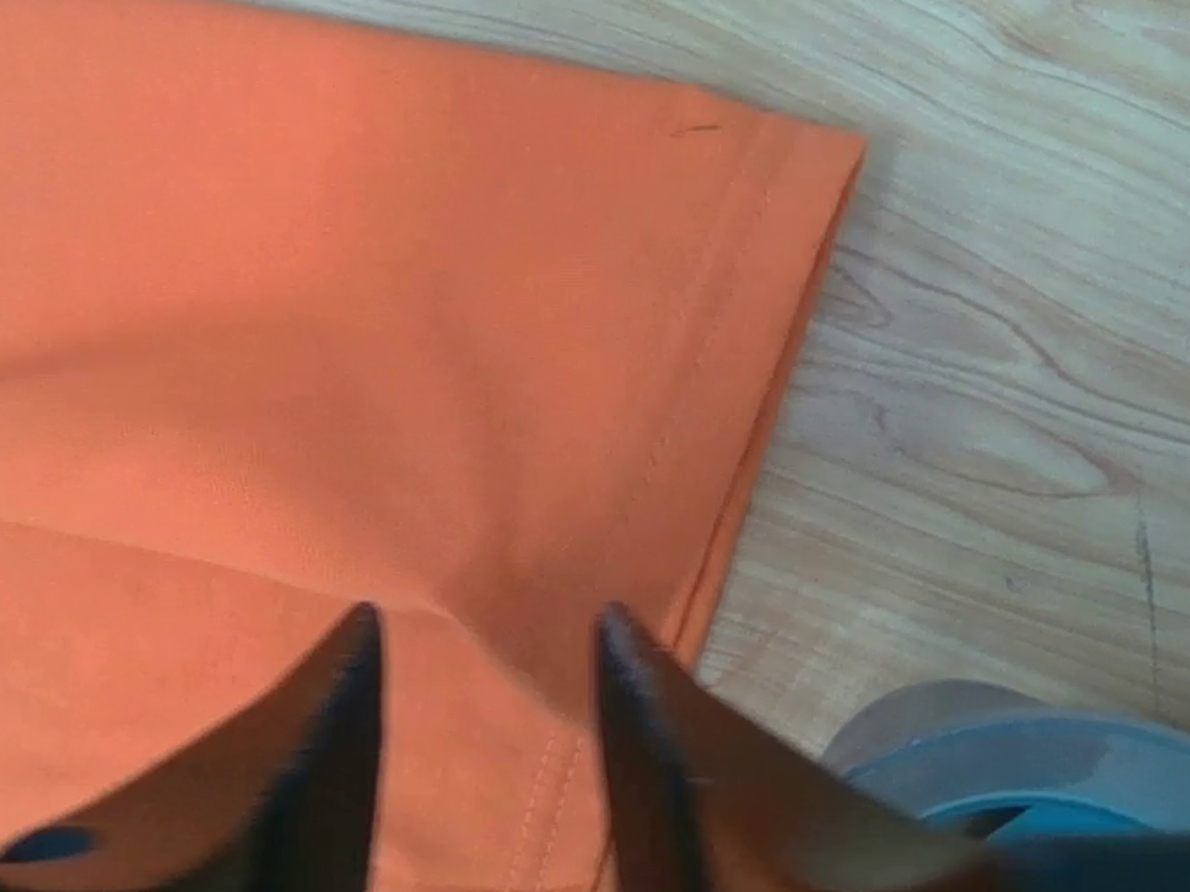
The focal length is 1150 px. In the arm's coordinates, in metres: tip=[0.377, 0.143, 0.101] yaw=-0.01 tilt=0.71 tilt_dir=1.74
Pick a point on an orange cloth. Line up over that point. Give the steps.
Orange cloth: pixel (15, 322)
Spot straight below the gripper: (567, 482)
Gap right in the picture ≈ -0.120 m
Gap up in the picture ≈ 0.033 m
Picture right, in the arm's axes = (cos(yaw), sin(yaw)) = (cos(-0.01), sin(-0.01)) = (1.000, -0.010)
Picture up, in the arm's axes = (-sin(yaw), cos(yaw)) = (0.010, 1.000)
Move = gap right × picture right + gap up × picture up = -0.120 × (1.000, -0.010) + 0.033 × (0.010, 1.000) = (-0.120, 0.034) m
Target = tip + move = (0.377, 0.143) + (-0.120, 0.034) = (0.257, 0.177) m
Distance to move = √((-0.120)² + 0.034²) = 0.125 m
Lined up before the move (within 0.02 m)? 0.125 ≥ 0.02, so no
